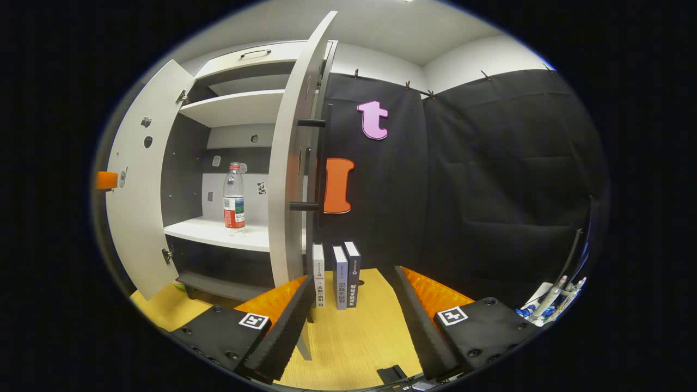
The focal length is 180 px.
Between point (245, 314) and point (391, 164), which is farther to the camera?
point (391, 164)

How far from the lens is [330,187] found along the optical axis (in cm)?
88.0

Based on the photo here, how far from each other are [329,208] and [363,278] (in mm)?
463

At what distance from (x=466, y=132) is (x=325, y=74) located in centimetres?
85.4

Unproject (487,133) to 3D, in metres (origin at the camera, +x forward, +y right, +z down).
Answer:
(0.642, 0.740, -0.405)

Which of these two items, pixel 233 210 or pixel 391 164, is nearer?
pixel 233 210

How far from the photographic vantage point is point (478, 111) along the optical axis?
2.162 ft

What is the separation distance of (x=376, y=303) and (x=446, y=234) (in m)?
0.597

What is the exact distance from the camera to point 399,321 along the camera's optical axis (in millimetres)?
470

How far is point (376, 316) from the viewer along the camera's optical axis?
1.680 ft

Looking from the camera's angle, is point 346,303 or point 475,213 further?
point 475,213

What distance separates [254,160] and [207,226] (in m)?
0.355

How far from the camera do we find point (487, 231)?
66.1 centimetres

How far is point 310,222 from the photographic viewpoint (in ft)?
1.254

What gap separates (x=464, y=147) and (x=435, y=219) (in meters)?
0.519

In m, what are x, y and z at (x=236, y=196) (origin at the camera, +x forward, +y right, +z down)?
(0.407, -0.314, -0.013)

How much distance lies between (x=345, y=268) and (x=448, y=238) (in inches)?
26.76

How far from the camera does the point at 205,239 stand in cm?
33.9

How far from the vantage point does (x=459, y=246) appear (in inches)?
31.26

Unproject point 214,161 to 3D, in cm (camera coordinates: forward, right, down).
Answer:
(57.9, -59.4, -19.2)

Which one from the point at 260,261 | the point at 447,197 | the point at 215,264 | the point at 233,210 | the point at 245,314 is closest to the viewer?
the point at 245,314

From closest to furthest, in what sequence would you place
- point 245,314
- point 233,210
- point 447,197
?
point 245,314 → point 233,210 → point 447,197

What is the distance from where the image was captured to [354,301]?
1.844 ft
